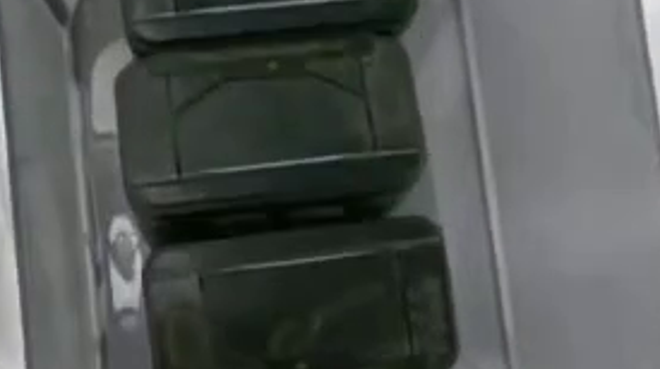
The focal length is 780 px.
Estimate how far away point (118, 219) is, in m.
0.229
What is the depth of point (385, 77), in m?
0.150
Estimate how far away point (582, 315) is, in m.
0.198
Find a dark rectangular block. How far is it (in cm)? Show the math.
Position in the image: (296, 310)
Endpoints: (149, 331), (449, 292)
Size in pixels = √((449 - 149)² + (331 - 292)²) = 303 px
True size ≈ 5.6 cm
Distance from the camera = focal length × true size / size in pixels = 780 × 5.6 / 303 = 14.4 cm
